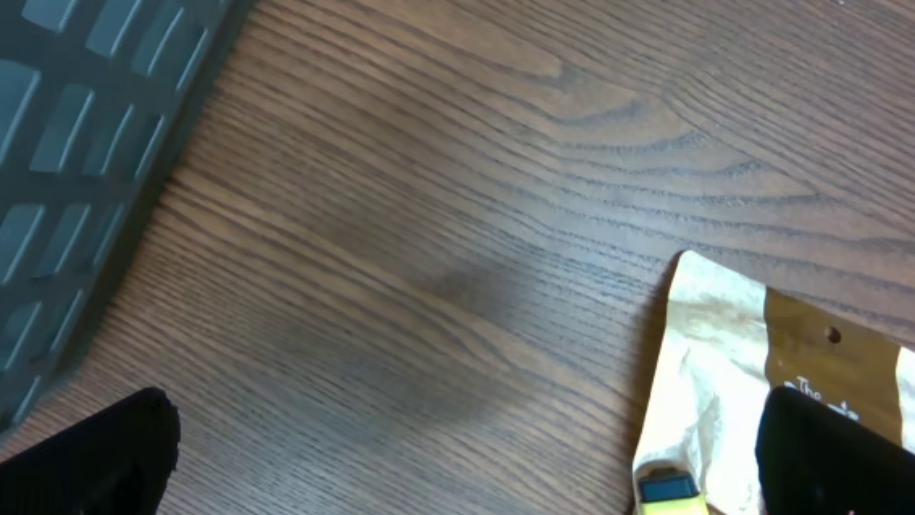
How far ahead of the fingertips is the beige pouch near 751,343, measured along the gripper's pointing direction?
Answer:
11.2 cm
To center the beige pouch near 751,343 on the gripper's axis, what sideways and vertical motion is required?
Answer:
right: 12.8 cm, then down: 7.0 cm
